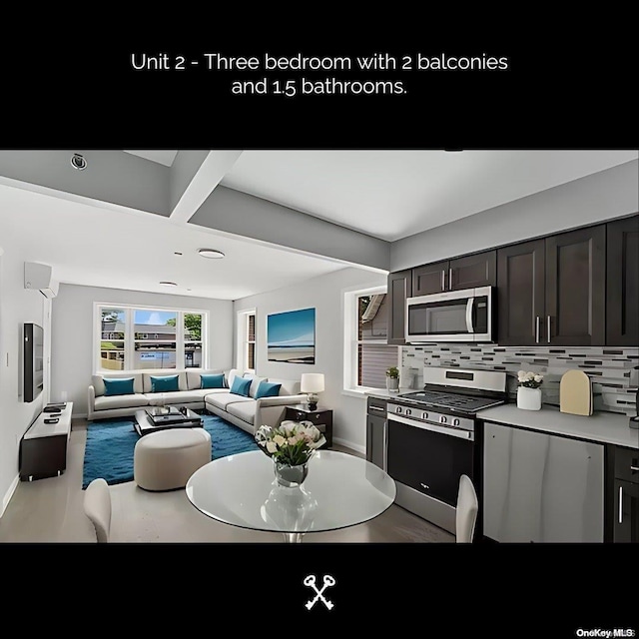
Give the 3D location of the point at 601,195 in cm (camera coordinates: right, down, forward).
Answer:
(82, -36, 103)

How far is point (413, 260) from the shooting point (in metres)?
2.26

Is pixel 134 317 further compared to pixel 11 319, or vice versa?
pixel 134 317

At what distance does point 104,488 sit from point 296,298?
3818mm

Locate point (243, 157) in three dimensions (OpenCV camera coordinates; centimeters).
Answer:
(-27, -58, 127)

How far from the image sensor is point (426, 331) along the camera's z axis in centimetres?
239

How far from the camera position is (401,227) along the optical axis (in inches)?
76.2

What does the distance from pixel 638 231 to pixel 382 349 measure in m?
2.57

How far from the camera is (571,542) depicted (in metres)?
1.09

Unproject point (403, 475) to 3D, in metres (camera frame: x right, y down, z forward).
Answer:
(0.51, 0.95, 2.18)

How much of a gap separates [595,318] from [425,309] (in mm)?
1051

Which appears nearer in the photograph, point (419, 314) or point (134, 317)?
point (419, 314)

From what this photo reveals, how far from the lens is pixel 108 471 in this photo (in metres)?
2.68

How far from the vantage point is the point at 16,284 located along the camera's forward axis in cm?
265

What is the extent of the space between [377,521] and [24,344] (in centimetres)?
300

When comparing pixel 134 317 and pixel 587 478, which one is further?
pixel 134 317

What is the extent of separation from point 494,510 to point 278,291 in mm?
4195

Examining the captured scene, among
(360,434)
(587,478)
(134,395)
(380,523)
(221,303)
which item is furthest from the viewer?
(221,303)

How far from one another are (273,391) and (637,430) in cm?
377

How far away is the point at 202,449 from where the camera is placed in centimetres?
225

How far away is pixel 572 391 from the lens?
164cm

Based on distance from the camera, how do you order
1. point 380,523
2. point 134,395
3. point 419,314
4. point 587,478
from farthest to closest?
point 134,395 > point 419,314 > point 380,523 > point 587,478

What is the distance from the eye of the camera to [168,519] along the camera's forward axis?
4.15 ft
